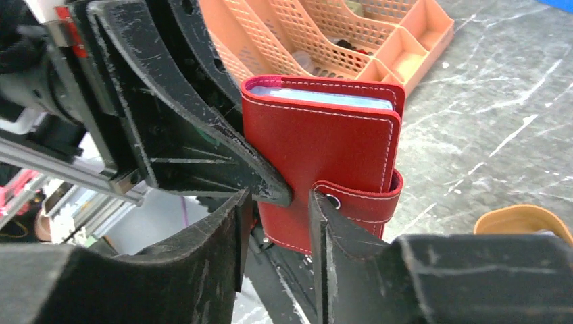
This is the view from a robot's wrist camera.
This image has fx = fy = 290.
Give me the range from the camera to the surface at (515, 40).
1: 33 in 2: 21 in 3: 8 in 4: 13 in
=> 2
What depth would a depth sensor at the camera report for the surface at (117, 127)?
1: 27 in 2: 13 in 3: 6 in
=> 3
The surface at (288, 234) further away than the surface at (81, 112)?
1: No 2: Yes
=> 2
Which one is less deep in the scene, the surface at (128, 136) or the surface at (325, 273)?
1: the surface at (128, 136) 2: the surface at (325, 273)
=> 2
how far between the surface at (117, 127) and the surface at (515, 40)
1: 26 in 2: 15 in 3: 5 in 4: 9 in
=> 1
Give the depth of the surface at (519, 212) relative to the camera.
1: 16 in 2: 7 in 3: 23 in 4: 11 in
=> 1
